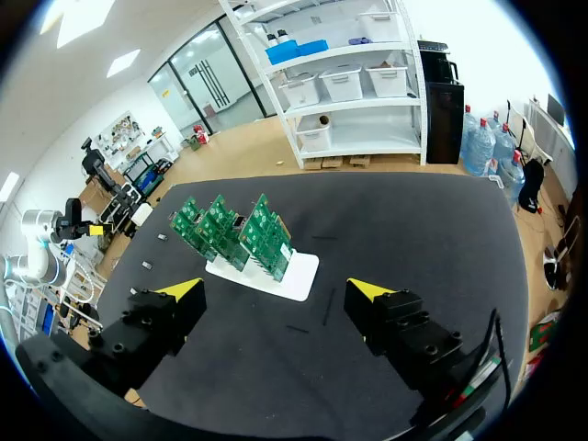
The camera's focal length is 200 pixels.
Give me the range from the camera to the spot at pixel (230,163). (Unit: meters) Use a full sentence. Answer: From where the picture was taken, the spot at pixel (230,163) is about 2.51m away.
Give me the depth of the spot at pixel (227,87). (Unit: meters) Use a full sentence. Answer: The camera depth at the spot at pixel (227,87) is 3.01m.
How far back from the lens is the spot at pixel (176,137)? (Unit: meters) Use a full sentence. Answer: The spot at pixel (176,137) lies at roughly 4.10m from the camera.
